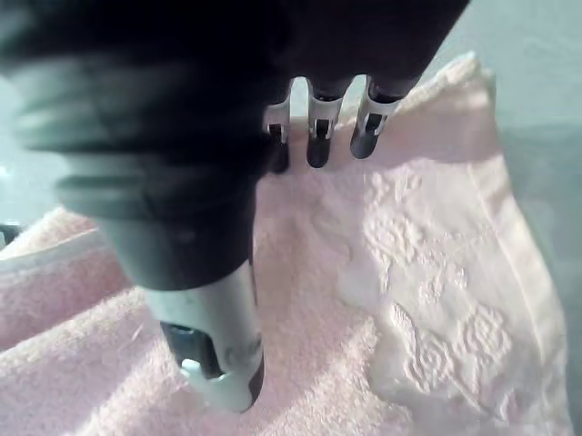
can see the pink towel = yes
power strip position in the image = can't see any power strip
